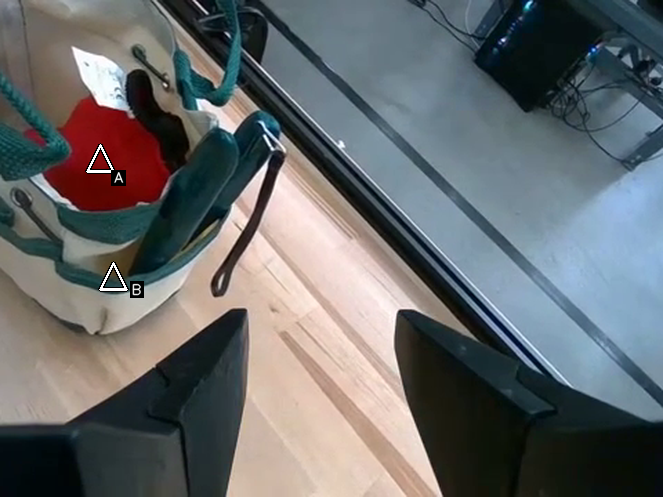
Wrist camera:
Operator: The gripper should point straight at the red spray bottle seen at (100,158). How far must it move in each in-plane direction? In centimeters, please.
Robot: left: 11.3 centimeters and up: 1.6 centimeters
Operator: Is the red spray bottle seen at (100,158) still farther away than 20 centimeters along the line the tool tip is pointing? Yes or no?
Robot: no
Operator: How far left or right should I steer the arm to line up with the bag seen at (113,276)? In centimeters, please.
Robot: left: 8.9 centimeters
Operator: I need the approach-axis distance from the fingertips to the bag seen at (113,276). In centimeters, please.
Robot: roughly 8.8 centimeters
